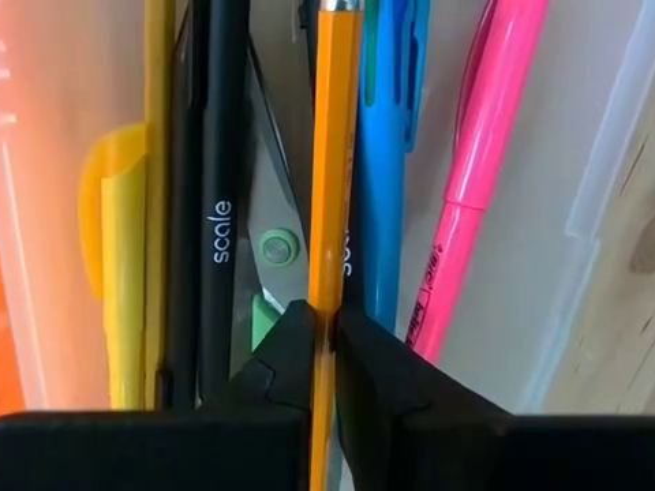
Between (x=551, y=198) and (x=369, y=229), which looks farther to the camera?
(x=551, y=198)

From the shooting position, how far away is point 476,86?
102mm

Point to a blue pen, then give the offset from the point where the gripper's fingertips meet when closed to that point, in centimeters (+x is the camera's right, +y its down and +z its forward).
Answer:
(386, 177), offset (1.3, -3.5, -0.8)

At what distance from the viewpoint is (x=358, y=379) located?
8.3cm

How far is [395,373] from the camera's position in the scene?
71 mm

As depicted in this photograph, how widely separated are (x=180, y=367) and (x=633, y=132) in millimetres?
147

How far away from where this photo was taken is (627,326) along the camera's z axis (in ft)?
0.537

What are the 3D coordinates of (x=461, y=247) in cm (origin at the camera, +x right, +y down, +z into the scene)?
(3.0, 0.0, 10.4)

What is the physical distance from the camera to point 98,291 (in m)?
0.115

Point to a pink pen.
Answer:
(471,177)

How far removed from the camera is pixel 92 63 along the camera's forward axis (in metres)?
0.104

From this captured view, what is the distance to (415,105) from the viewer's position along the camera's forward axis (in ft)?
0.338

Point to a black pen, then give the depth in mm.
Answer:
[219, 205], 104 mm

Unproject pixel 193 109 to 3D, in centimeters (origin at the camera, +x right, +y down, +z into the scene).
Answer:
(-3.2, -3.2, 10.2)

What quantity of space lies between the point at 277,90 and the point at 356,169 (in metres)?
0.029

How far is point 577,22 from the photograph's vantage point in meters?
0.123

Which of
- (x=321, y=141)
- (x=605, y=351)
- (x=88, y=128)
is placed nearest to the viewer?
(x=321, y=141)

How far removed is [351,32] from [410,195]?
6.0 cm

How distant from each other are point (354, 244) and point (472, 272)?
5.8 centimetres

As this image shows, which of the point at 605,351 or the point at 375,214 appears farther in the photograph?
the point at 605,351

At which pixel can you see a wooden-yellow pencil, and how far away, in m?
(330, 150), 0.086 m
